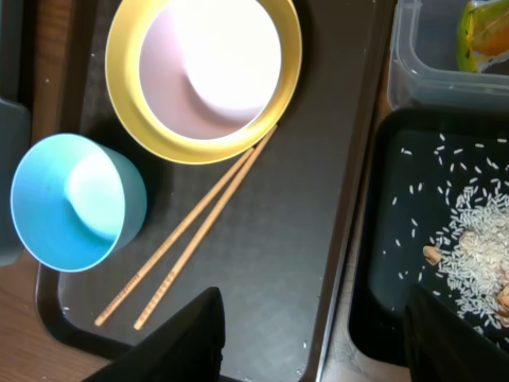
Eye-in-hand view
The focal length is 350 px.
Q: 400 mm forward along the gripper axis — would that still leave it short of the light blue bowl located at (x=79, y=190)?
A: No
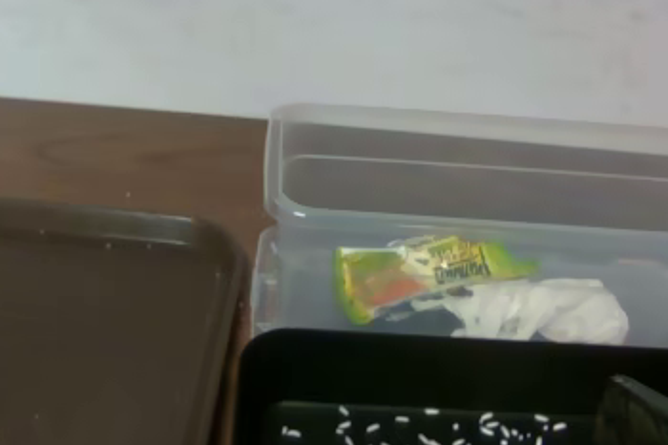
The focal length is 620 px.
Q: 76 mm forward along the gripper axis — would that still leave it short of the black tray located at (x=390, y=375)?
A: Yes
